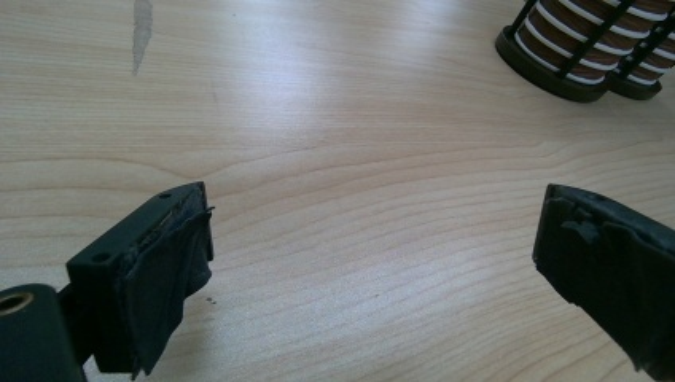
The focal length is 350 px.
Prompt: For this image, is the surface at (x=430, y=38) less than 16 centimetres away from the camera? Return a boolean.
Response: False

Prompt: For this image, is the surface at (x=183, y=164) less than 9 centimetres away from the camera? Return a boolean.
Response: False

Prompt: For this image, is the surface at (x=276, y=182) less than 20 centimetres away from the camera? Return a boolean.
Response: True

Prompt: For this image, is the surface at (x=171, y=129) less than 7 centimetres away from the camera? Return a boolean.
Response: False

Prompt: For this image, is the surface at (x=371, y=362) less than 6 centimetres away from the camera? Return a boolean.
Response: False

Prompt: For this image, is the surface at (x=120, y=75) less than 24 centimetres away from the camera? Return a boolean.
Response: True

